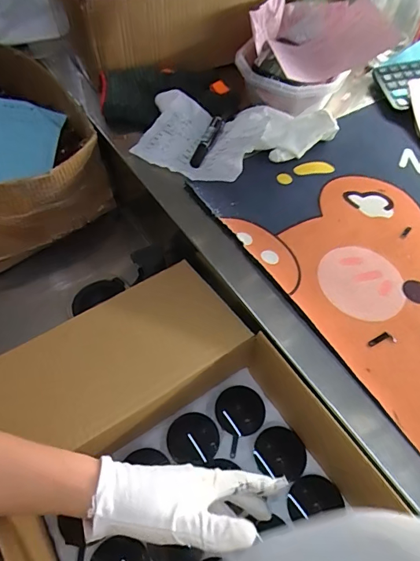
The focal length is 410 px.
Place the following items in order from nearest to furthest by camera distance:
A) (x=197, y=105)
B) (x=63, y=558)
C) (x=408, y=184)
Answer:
(x=63, y=558)
(x=408, y=184)
(x=197, y=105)

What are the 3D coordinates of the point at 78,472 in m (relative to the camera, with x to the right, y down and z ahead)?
(-0.100, 0.146, 0.313)

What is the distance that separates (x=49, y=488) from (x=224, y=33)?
705 millimetres

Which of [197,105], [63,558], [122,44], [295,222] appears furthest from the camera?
[122,44]

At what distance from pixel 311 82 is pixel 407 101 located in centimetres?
16.1

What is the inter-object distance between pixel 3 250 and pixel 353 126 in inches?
21.99

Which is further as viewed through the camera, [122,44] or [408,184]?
[122,44]

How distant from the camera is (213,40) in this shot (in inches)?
27.00

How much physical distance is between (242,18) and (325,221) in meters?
0.419

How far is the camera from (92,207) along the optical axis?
0.662 metres

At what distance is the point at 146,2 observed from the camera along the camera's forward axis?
566mm

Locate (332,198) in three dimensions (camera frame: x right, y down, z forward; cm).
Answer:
(16.1, -10.8, 53.9)

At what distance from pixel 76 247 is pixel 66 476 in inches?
16.67

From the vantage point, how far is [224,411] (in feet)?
1.682

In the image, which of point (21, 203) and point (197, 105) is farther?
point (197, 105)

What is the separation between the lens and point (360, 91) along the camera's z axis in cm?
76.6

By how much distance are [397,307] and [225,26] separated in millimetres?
541

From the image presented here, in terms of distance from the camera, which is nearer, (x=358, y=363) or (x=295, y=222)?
(x=358, y=363)

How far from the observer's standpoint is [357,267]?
0.473 meters

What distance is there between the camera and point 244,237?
19.17 inches

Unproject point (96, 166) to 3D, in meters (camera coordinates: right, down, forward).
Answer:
(-0.179, -0.180, 0.647)

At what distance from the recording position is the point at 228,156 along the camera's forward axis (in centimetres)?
55.2

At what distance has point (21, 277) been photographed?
642 millimetres
